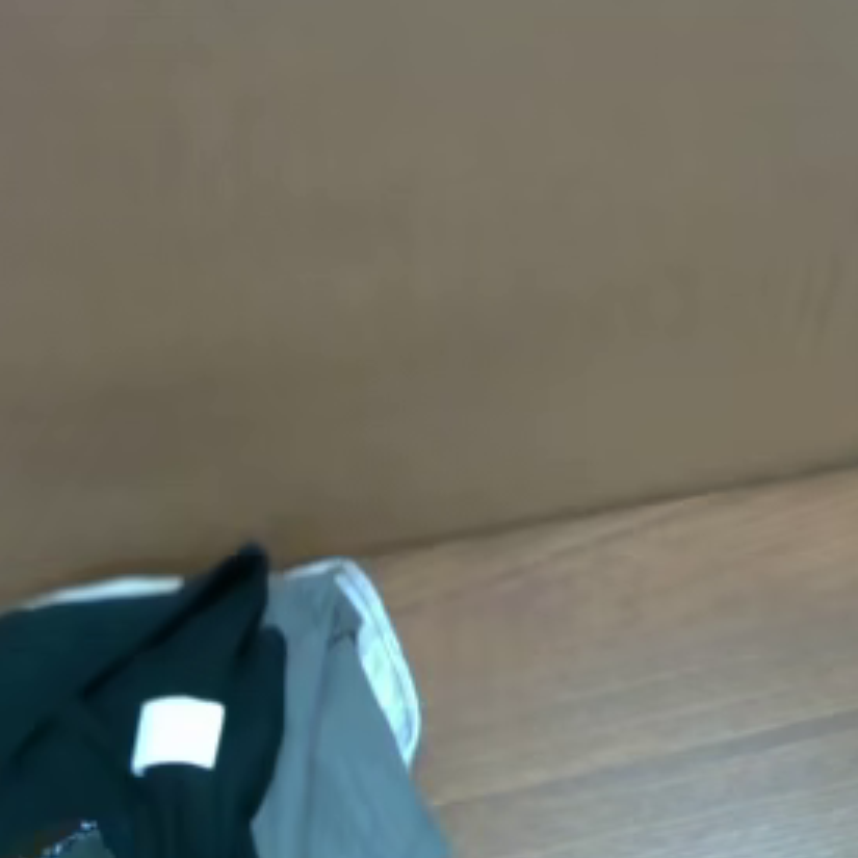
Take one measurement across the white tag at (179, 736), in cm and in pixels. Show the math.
Actual span ≈ 3.0 cm
Edge pixels: (138, 736), (219, 736)
Span in pixels = 219 − 138 = 81 px
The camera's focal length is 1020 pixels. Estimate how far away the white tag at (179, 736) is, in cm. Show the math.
Depth = focal length × actual span / span in pixels = 1020 × 3.0 / 81 = 37.8 cm
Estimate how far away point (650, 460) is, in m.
0.61
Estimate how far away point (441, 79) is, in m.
0.39
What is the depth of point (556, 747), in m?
0.54
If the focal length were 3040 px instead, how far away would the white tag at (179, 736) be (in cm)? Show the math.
Depth = focal length × actual span / span in pixels = 3040 × 3.0 / 81 = 112.6 cm
